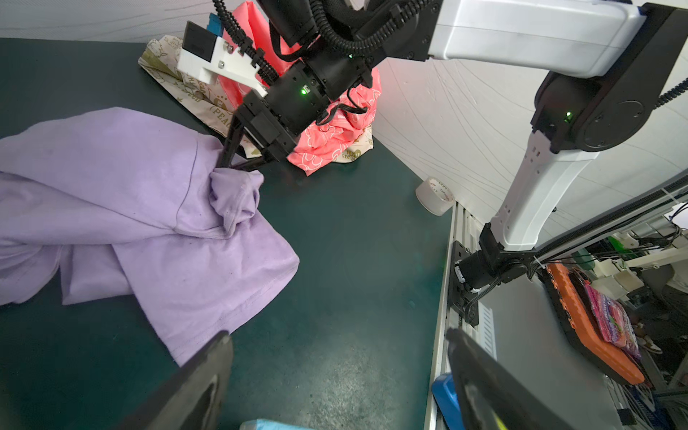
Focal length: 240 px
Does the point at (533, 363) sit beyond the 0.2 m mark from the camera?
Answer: Yes.
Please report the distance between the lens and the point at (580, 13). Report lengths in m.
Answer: 0.213 m.
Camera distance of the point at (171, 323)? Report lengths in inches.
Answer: 9.2 in.
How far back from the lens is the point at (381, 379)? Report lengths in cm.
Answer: 32.4 cm.
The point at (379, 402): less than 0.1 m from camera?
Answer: No.
